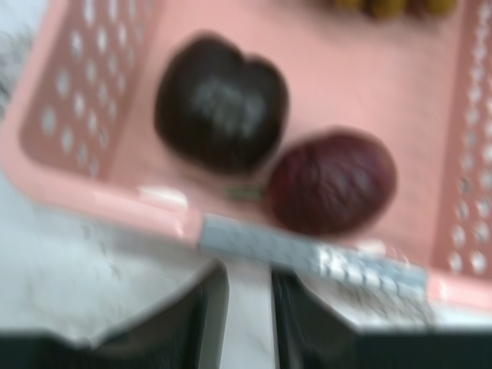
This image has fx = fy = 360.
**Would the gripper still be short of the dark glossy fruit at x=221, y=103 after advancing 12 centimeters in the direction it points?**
No.

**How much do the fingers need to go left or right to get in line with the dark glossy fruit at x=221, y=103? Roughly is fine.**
Left 1 centimeter.

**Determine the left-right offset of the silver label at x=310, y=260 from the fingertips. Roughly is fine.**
Right 2 centimeters.

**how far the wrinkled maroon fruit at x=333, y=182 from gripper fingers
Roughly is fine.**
5 centimeters.

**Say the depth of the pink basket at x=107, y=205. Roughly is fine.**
11 centimeters.

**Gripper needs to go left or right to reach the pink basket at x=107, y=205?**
Left.

